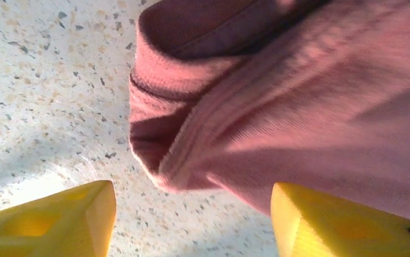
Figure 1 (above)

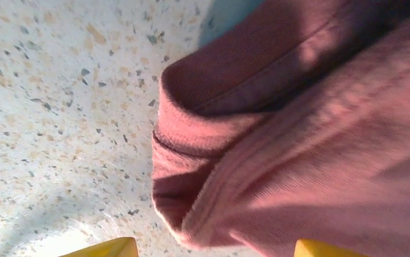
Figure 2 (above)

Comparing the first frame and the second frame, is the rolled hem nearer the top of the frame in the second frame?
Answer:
No.
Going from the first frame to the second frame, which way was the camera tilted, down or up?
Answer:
Up.
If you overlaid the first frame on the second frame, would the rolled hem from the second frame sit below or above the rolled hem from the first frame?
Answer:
Below.
